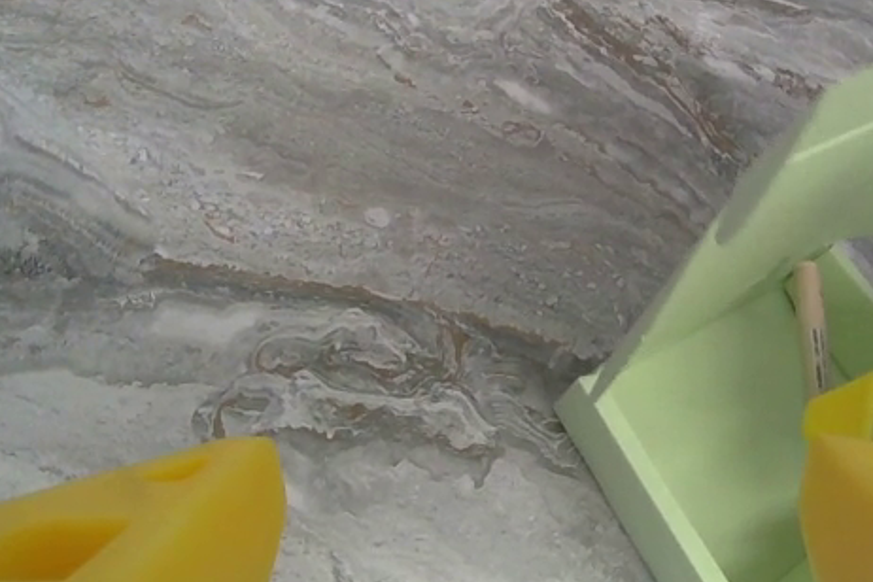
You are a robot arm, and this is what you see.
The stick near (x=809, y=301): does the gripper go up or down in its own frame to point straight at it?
down
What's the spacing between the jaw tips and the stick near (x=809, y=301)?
~10.3 inches
